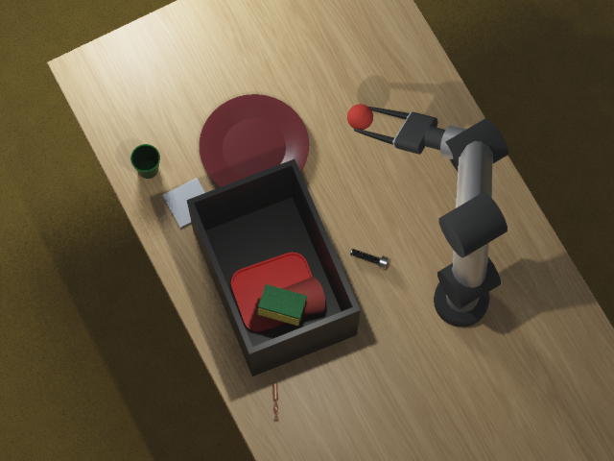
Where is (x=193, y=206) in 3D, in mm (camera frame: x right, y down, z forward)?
(-253, -54, 3548)

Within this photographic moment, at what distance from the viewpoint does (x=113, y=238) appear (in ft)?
14.40

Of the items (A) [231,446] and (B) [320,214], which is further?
(A) [231,446]

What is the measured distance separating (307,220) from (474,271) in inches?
18.19

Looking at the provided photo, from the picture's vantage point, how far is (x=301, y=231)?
375.9 centimetres

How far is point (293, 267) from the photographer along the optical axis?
12.233 feet

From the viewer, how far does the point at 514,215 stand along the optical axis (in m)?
3.78

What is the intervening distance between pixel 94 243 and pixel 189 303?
0.76 m

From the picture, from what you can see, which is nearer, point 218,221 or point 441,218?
point 441,218

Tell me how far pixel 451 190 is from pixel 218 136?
572mm

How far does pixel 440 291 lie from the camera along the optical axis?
12.079ft

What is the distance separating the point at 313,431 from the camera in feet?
11.86

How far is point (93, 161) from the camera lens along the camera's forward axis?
445.8cm

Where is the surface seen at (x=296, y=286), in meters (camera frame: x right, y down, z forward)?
(-0.023, 0.127, 3.621)

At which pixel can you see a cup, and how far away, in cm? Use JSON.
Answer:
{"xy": [146, 160], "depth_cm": 381.1}

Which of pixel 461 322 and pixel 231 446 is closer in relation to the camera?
pixel 461 322

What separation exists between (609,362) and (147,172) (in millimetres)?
1158

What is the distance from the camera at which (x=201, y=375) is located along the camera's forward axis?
14.013 feet

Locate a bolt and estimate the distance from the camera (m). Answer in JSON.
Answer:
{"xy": [371, 258], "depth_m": 3.719}
